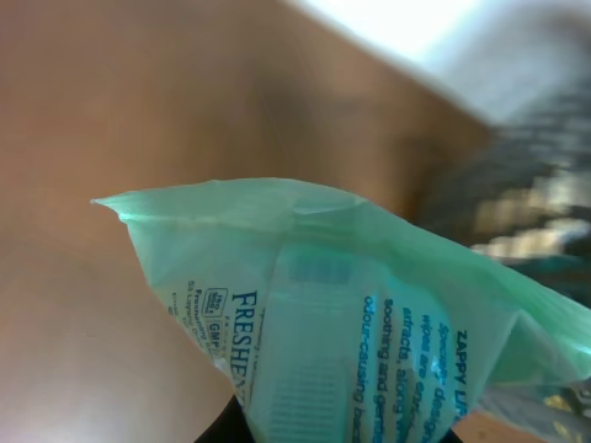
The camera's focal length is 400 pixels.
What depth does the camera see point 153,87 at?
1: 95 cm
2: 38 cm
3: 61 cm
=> 2
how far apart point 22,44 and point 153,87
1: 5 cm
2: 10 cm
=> 2
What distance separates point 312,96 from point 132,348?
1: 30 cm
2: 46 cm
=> 1
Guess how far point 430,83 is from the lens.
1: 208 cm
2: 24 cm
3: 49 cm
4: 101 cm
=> 3
